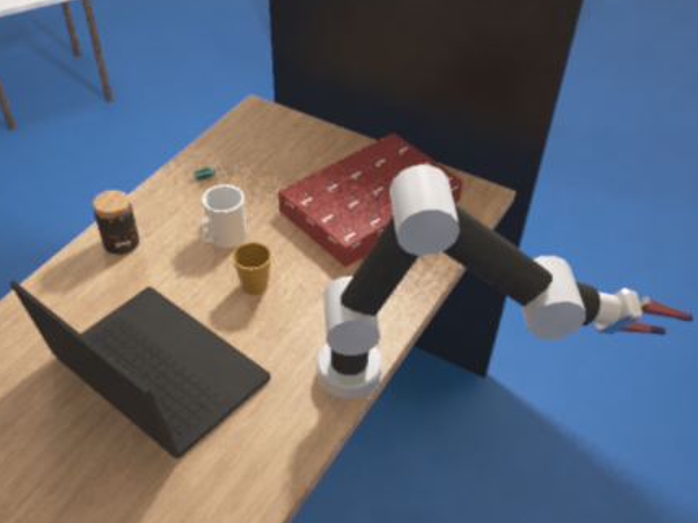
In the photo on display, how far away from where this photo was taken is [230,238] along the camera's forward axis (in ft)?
4.839

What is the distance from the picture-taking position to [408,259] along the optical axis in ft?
3.501

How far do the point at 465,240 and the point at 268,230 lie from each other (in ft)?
1.899

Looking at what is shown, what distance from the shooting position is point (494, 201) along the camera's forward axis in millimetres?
1605

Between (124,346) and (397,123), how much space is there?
845 millimetres

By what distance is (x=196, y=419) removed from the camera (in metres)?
1.200

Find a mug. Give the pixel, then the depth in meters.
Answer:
[224, 222], 1.444 meters

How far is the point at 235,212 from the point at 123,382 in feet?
1.533

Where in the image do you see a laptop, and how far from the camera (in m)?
(160,359), 1.282 m

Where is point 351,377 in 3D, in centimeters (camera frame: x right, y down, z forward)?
(0.3, 18.3, 123.8)

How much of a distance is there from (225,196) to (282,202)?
0.368 ft

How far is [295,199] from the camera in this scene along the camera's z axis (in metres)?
1.513

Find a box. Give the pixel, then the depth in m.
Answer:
(354, 197), 1.521 m

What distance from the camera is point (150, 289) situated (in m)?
1.393

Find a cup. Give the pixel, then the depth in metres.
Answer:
[253,258], 1.411 metres

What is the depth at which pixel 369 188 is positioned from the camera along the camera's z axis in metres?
1.543

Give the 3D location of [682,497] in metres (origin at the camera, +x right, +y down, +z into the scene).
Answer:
(0.844, 0.599, 1.970)

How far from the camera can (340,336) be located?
1.149 m
